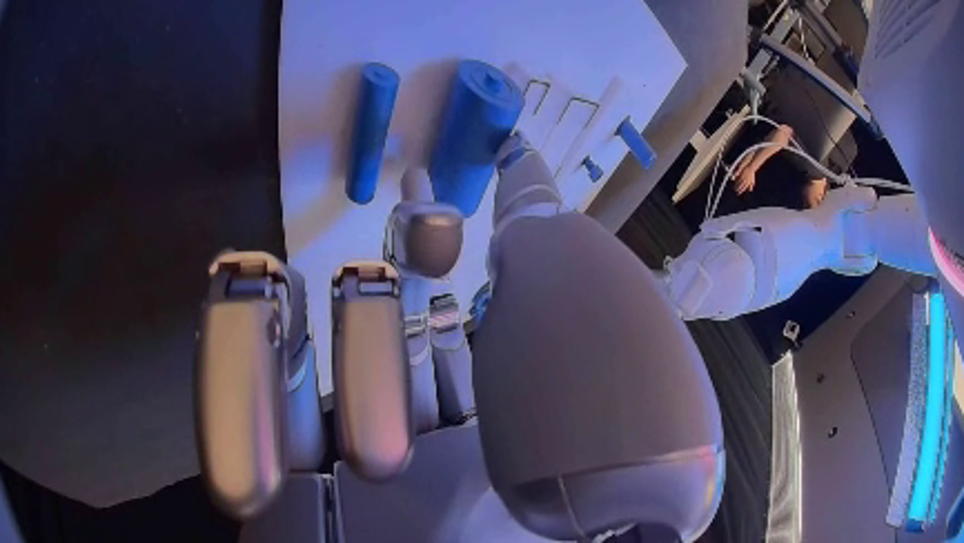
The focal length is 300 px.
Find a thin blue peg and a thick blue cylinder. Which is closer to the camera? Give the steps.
Thin blue peg: at (372, 125), depth ~ 10.5 cm
Thick blue cylinder: at (473, 136), depth ~ 13.0 cm
Compare the depths: 10.5 < 13.0
Answer: thin blue peg
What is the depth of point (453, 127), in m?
0.13
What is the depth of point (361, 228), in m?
0.16
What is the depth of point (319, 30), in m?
0.08
